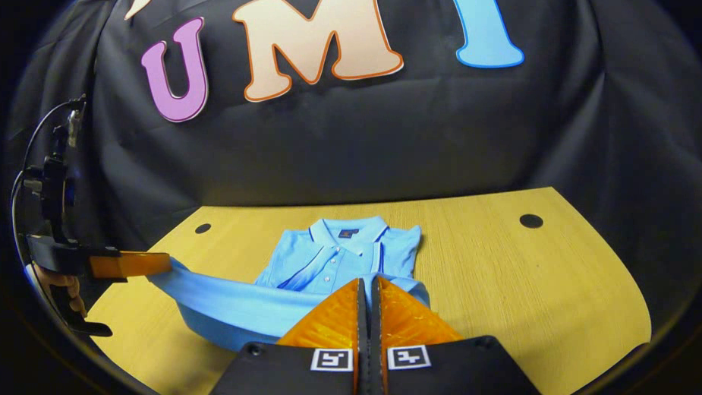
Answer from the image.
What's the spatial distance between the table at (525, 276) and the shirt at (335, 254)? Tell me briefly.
roughly 34.4 cm
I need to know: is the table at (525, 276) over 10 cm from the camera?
Yes
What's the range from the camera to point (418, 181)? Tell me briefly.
Somewhere near 55.5 cm.
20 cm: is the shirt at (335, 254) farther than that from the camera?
Yes
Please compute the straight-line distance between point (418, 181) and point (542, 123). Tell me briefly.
Around 36.9 cm, point to point.
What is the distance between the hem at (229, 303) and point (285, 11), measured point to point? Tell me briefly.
Straight line: 58.8 cm.
